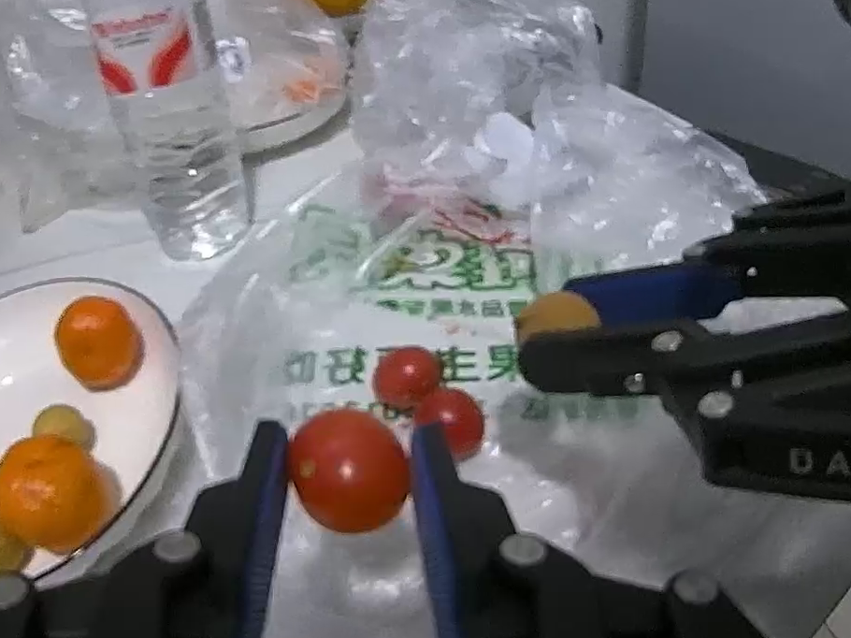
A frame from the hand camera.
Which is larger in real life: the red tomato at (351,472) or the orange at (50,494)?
The orange.

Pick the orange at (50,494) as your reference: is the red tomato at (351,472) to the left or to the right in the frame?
Right.

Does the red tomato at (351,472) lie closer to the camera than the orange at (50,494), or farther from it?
Closer.

